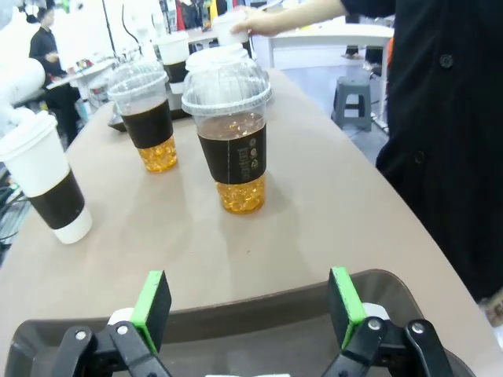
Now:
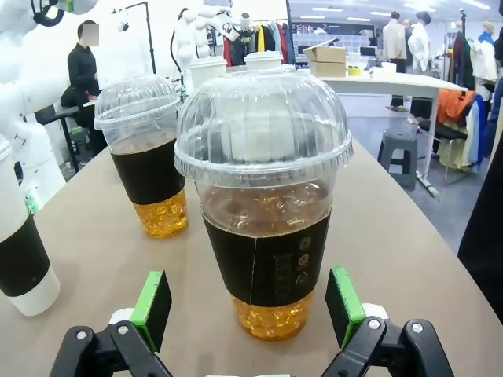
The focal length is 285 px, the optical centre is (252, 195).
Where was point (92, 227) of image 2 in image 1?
[103, 176]
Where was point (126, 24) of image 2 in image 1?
[80, 4]
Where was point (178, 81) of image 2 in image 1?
[136, 51]
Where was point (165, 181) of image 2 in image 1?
[160, 130]
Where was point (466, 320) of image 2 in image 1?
[374, 197]
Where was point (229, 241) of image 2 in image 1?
[214, 145]
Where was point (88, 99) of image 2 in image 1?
[51, 81]
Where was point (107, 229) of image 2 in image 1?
[116, 175]
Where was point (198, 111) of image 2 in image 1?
[194, 82]
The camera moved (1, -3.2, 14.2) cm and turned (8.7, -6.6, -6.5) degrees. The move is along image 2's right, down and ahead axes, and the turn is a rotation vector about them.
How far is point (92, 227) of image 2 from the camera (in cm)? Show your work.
In image 1: (103, 176)
Lens distortion: too large to triangulate
Depth by eye ≈ 34.8 cm
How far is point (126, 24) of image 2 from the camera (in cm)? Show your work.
In image 1: (80, 4)
Lens distortion: too large to triangulate
Depth by eye ≈ 201.6 cm
